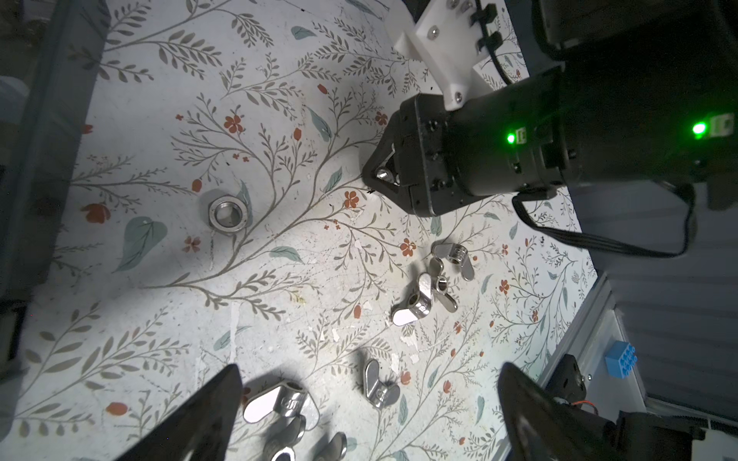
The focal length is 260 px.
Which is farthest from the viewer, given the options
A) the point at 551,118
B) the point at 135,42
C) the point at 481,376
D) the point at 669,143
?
the point at 481,376

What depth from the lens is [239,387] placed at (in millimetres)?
94

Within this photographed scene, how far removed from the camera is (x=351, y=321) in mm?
225

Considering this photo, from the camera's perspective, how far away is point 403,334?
251 mm

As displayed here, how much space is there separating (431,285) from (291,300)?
132 millimetres

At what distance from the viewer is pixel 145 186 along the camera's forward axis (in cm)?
16.4

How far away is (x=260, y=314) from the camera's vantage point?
0.189m

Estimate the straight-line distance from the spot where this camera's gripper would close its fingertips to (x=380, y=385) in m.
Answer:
0.140

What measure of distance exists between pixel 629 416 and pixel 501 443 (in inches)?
5.41

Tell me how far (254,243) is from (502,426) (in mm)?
340

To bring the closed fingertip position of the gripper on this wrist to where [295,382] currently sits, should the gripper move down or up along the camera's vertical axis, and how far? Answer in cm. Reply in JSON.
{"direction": "down", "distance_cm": 5.7}

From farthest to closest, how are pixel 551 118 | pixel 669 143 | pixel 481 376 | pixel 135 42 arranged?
1. pixel 481 376
2. pixel 135 42
3. pixel 551 118
4. pixel 669 143

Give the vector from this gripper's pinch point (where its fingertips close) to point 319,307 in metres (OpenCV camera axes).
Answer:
(-0.040, 0.008, 0.118)

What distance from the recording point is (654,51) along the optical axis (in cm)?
9.3

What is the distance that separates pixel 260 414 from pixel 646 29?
0.850ft

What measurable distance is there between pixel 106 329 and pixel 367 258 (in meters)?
0.177

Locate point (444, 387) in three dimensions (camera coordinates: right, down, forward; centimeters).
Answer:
(7.8, 15.2, 26.9)

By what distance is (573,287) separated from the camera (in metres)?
0.431

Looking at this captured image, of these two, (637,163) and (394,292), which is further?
(394,292)

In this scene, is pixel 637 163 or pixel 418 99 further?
pixel 418 99

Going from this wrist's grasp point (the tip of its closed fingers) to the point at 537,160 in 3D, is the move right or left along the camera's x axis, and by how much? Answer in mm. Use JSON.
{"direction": "right", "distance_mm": 83}

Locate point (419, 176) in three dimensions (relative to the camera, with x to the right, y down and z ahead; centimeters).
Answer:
(2.9, -2.9, 15.0)

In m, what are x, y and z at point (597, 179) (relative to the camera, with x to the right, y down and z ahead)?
(0.104, -0.022, 0.118)

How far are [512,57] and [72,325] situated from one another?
1.857 feet

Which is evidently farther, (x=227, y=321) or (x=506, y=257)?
(x=506, y=257)

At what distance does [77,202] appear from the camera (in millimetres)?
147

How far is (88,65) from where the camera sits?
145mm
